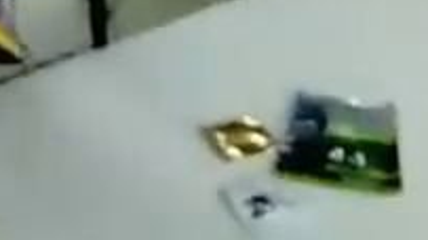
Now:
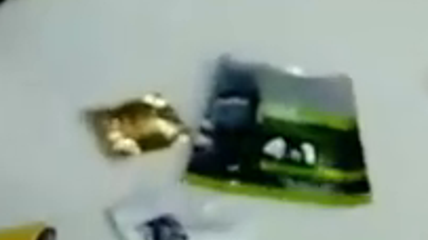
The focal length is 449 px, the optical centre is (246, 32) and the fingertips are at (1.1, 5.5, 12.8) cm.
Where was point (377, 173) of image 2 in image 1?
[410, 174]
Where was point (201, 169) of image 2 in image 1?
[285, 168]
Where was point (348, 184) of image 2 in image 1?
[387, 181]
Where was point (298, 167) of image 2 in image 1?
[352, 168]
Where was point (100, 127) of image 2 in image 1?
[211, 138]
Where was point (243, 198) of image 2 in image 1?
[314, 187]
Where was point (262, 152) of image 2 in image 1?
[327, 158]
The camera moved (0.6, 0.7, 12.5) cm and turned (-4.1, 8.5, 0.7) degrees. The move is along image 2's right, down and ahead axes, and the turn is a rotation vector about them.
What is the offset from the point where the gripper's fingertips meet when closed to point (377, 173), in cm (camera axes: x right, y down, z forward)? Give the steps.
Match in image 1: (410, 174)
Lens distortion: too large to triangulate
Depth ≈ 28.4 cm
Right of the camera ≈ 8.9 cm
Down from the camera ≈ 9.5 cm
From the fingertips = (right, down, depth) - fingertips = (8.9, 9.5, 28.4) - (1.1, 5.5, 12.8) = (7.8, 4.0, 15.6) cm
Would the fingertips close on that exact spot? no
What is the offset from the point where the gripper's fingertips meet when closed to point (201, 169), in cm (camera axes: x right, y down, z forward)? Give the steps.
Match in image 1: (285, 168)
Lens distortion: small
Without the rotation = (285, 168) rotated by (4.1, -8.5, -0.7) degrees = (220, 133)
Disparity in y = 133 - 169 = -36 px
Pixels from centre = 133 - 32 = 101 px
Depth = (focal length * move down - pixels from centre * move ahead) / disparity = (449 * 0.7 - 101 * 12.5) / (-36) = (314.3 - 1262.5) / (-36) = -948.2 / (-36) = 26.3 cm
Right of the camera ≈ -2.7 cm
Down from the camera ≈ 8.3 cm
From the fingertips = (right, down, depth) - fingertips = (-2.7, 8.3, 26.3) - (1.1, 5.5, 12.8) = (-3.8, 2.8, 13.5) cm
Would the fingertips close on that exact spot? no
